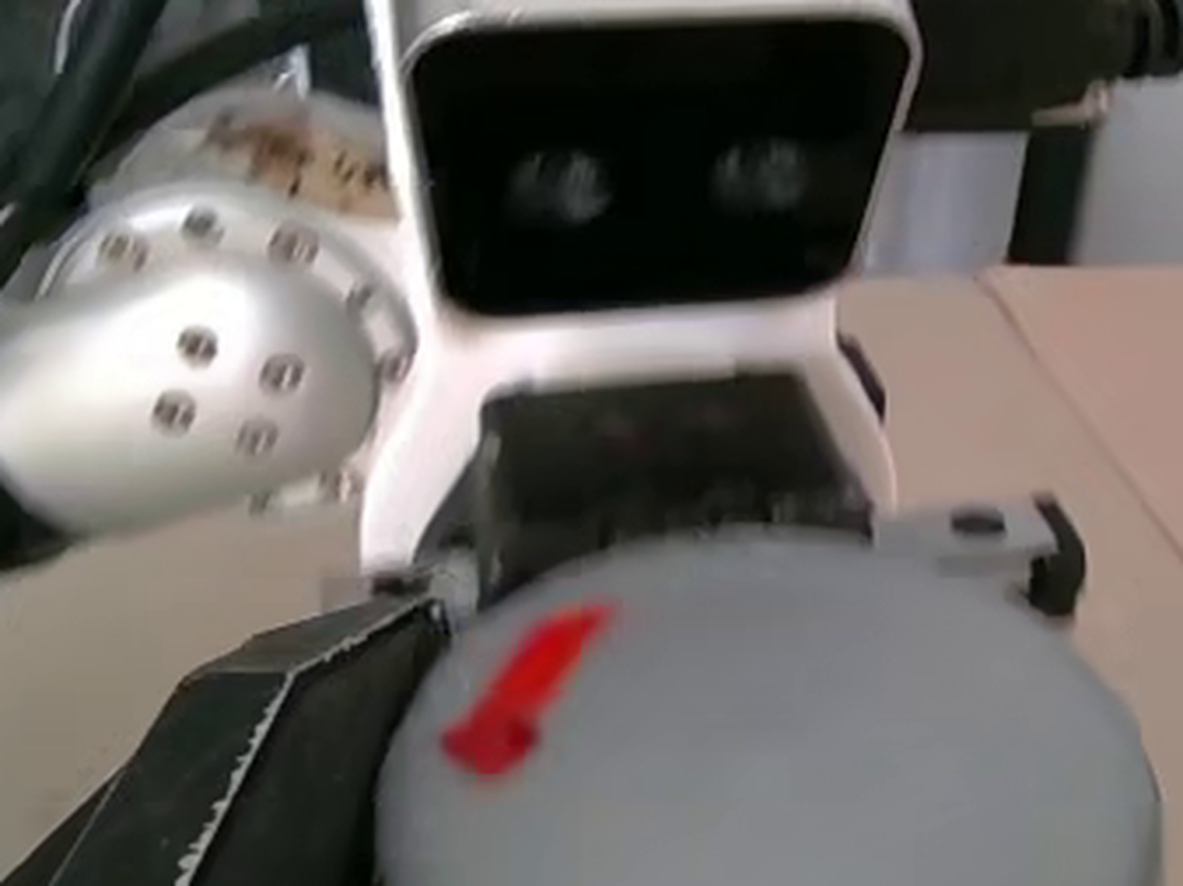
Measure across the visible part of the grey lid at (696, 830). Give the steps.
Actual span ≈ 4.5 cm
Endpoints: (387, 877), (1145, 764)
Span in pixels = √((1145 − 387)² + (877 − 764)²) = 766 px
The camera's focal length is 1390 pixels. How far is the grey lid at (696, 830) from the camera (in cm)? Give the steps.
Distance = focal length × actual span / span in pixels = 1390 × 4.5 / 766 = 8.2 cm
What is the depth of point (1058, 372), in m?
0.605
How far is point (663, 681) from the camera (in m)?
0.088
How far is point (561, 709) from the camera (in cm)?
8.6
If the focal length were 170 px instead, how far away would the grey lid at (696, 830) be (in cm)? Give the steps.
Distance = focal length × actual span / span in pixels = 170 × 4.5 / 766 = 1.0 cm
